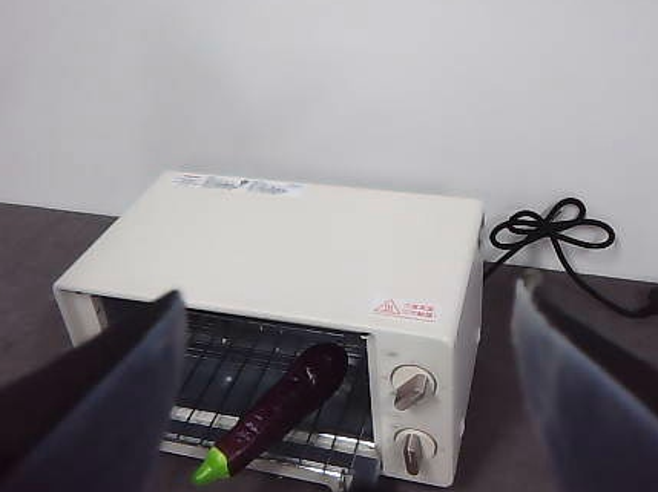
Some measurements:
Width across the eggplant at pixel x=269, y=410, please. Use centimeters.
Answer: Roughly 3.8 cm
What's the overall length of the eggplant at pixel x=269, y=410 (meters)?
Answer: Roughly 0.155 m
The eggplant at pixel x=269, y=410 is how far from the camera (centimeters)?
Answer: Roughly 59.0 cm
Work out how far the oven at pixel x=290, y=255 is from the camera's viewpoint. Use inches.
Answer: Roughly 24.9 in
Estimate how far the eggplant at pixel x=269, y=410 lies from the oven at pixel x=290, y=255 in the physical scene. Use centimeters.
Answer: Roughly 13.5 cm
